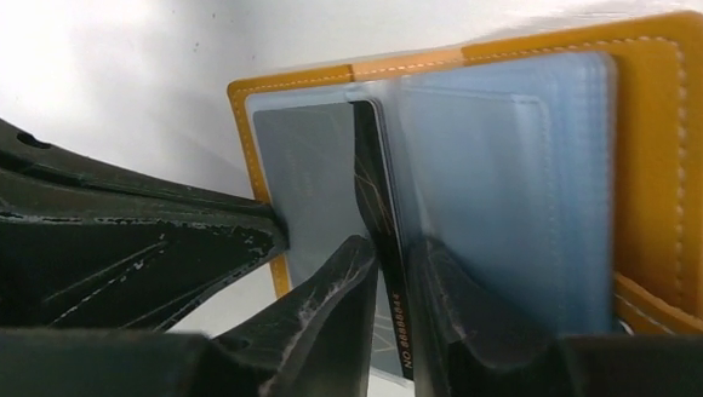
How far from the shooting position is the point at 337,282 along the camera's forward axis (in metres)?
0.105

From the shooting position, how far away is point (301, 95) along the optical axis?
16.9cm

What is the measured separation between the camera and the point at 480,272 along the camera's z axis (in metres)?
0.134

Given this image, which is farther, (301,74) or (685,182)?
(301,74)

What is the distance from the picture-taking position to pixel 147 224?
0.160m

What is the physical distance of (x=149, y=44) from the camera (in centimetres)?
23.5

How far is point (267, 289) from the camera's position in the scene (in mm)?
223

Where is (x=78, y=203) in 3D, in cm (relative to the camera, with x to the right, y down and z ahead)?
(-7.6, 0.1, 15.3)

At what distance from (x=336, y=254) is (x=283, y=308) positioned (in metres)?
0.035

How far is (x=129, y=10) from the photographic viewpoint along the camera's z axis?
23.9 cm

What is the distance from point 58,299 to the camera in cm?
15.9

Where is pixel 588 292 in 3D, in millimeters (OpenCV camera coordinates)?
(53, 21, 112)

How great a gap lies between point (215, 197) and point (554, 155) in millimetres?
114

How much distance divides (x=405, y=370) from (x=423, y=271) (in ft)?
0.225

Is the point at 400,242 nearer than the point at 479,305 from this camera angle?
No

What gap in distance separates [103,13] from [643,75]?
244 millimetres

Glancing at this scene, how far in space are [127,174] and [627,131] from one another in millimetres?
148

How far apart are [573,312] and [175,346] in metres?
0.103

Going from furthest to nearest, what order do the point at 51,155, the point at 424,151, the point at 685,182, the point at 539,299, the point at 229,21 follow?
the point at 229,21
the point at 51,155
the point at 424,151
the point at 539,299
the point at 685,182

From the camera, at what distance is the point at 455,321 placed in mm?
84

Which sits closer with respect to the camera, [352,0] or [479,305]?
[479,305]

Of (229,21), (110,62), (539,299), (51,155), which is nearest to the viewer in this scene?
(539,299)

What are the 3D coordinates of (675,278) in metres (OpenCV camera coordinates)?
(0.068, 0.017, 0.104)
